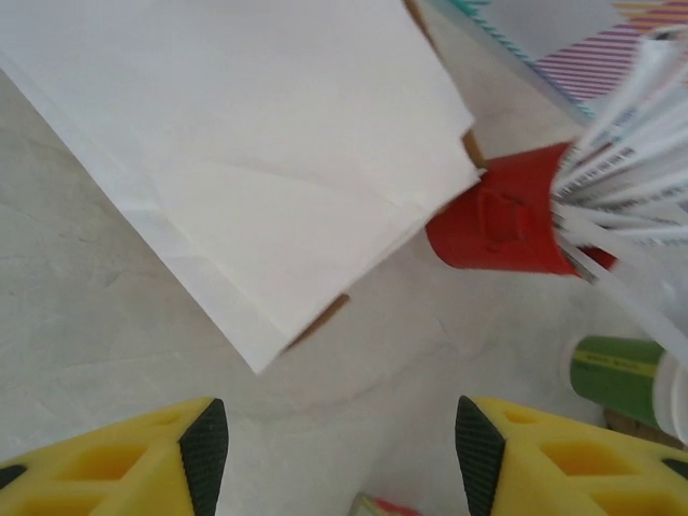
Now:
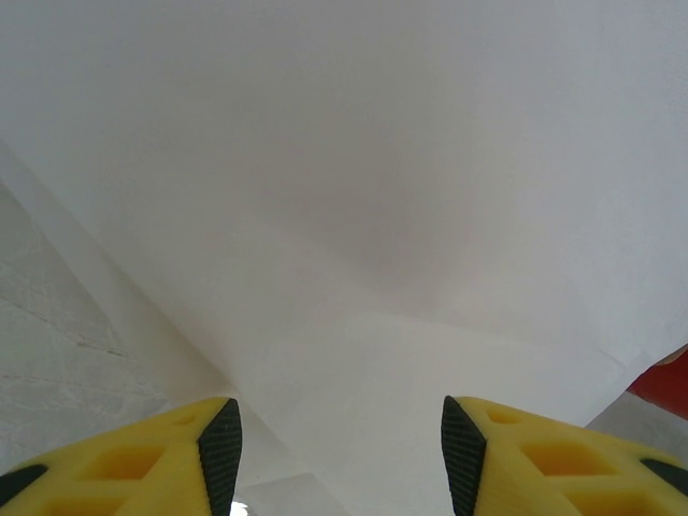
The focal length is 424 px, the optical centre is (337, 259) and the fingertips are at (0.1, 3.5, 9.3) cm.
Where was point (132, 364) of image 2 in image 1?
[95, 248]
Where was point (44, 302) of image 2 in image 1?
[36, 207]
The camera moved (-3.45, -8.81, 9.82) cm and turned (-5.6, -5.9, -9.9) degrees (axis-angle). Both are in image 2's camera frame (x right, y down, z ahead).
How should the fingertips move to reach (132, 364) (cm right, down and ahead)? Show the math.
Same point in image 1: (95, 248)
Lens distortion: small
Corrected for the turn = (95, 248) rotated by (5.6, 5.9, 9.9) degrees = (156, 172)
Disparity in y = 172 - 364 = -192 px
Pixels from centre = 172 - 259 = -87 px
Depth = (focal length * move down - pixels from centre * move ahead) / disparity = (424 * (-8.81) - (-87) * 9.82) / (-192) = (-3735.44 - (-854.34)) / (-192) = -2881.1 / (-192) = 15.0 cm
Right of the camera = (x - centre x) * depth / focal length = (132 - 337) * 15.0 / 424 = -7.3 cm
Down from the camera = (y - centre y) * depth / focal length = (364 - 259) * 15.0 / 424 = 3.7 cm
Offset = (right, down, depth) - fingertips = (-7.3, 3.7, 15.0) - (0.1, 3.5, 9.3) = (-7.4, 0.2, 5.7) cm
Is that point where the fingertips would close? no
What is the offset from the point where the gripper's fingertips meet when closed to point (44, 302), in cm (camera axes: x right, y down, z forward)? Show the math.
Same point in image 1: (36, 207)
Lens distortion: small
Corrected for the turn = (36, 207) rotated by (5.6, 5.9, 9.9) degrees = (108, 123)
Disparity in y = 123 - 302 = -179 px
Pixels from centre = 123 - 259 = -136 px
Depth = (focal length * move down - pixels from centre * move ahead) / disparity = (424 * (-8.81) - (-136) * 9.82) / (-179) = (-3735.44 - (-1335.52)) / (-179) = -2399.92 / (-179) = 13.4 cm
Right of the camera = (x - centre x) * depth / focal length = (44 - 337) * 13.4 / 424 = -9.3 cm
Down from the camera = (y - centre y) * depth / focal length = (302 - 259) * 13.4 / 424 = 1.4 cm
Offset = (right, down, depth) - fingertips = (-9.3, 1.4, 13.4) - (0.1, 3.5, 9.3) = (-9.4, -2.1, 4.1) cm
Is that point where the fingertips would close? no
